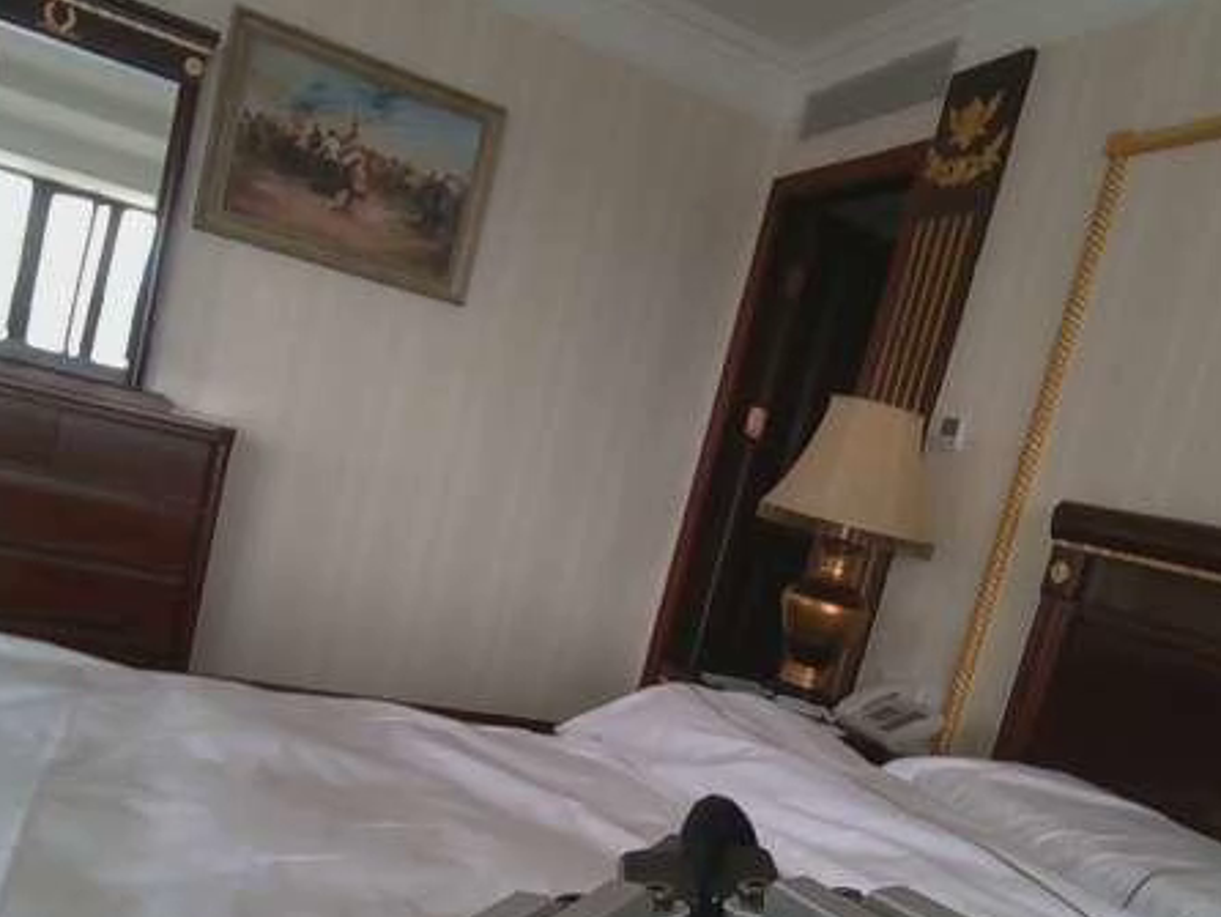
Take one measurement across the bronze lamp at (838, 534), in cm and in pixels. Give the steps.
Actual size ≈ 58.1 cm
Edges: (784, 624), (913, 412)
Apparent size = √((913 − 784)² + (624 − 412)²) = 248 px
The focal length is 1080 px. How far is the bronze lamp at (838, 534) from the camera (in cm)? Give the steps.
Distance from the camera = focal length × actual size ÷ apparent size = 1080 × 58.1 ÷ 248 = 253.0 cm
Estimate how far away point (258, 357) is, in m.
3.167
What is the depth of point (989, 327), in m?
2.596
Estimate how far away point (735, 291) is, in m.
3.726
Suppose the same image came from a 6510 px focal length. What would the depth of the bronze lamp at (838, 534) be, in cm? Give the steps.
Distance from the camera = focal length × actual size ÷ apparent size = 6510 × 58.1 ÷ 248 = 1525.1 cm
